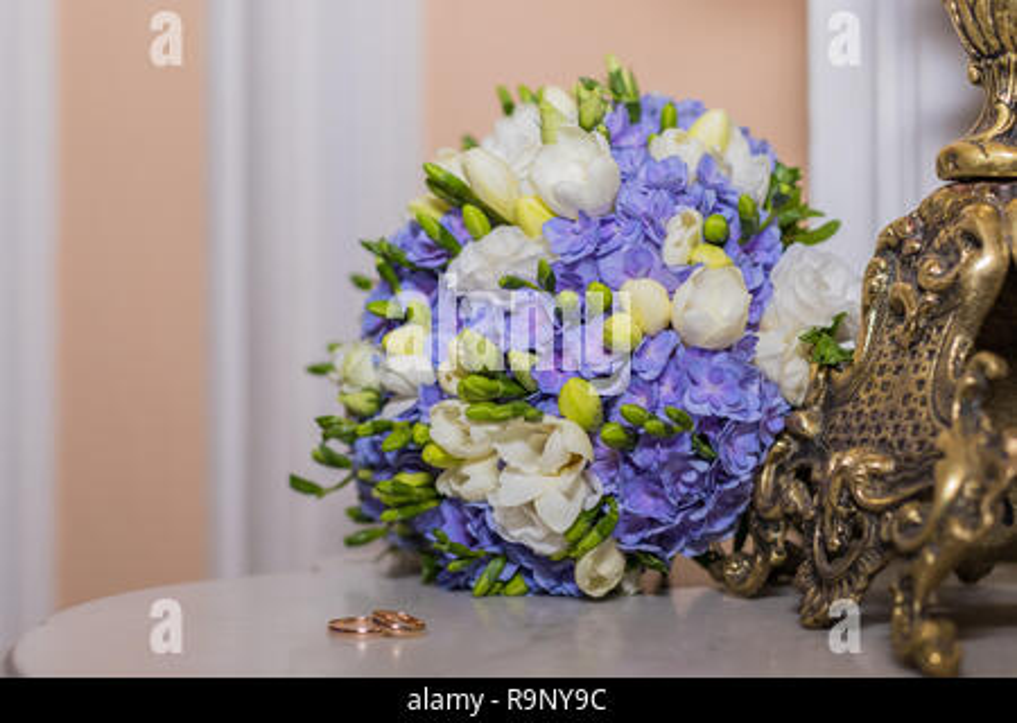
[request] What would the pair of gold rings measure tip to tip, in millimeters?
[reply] about 40 mm
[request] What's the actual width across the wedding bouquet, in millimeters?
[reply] about 237 mm
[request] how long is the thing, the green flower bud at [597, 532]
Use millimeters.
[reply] about 30 mm
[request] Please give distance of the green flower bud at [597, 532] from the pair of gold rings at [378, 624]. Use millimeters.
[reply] about 105 mm
